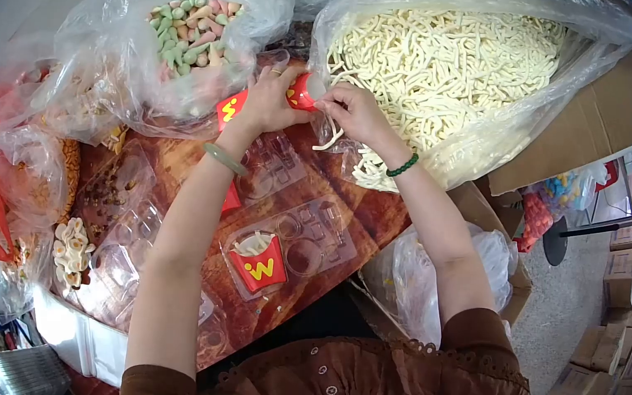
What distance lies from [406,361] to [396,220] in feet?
0.868

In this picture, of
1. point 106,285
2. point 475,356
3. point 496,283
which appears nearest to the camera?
point 475,356

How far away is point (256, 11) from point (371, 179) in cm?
36.6

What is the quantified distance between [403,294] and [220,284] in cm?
48.8

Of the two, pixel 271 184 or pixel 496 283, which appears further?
pixel 496 283

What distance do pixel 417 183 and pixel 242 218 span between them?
0.278 m

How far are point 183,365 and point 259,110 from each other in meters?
0.328

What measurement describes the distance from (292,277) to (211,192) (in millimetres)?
196

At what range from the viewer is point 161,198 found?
39.7cm

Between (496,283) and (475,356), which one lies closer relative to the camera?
(475,356)

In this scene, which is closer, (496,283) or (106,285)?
(106,285)

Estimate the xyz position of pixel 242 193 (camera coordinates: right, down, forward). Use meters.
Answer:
(-0.120, -0.007, 0.404)

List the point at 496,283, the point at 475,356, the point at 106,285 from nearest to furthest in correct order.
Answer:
the point at 475,356, the point at 106,285, the point at 496,283

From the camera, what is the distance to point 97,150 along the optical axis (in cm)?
39.4

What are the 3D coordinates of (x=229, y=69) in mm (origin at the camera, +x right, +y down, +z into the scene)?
(-156, -236, 402)

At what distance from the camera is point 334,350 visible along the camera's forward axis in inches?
9.89

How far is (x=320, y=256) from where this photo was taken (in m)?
0.405

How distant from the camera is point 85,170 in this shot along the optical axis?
383mm

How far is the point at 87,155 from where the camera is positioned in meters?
0.392

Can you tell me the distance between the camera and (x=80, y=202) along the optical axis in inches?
14.34

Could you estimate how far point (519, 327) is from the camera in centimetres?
114.0

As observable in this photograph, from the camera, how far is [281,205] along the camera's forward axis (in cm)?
41.9

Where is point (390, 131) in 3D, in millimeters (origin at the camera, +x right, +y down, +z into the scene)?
(106, -92, 339)
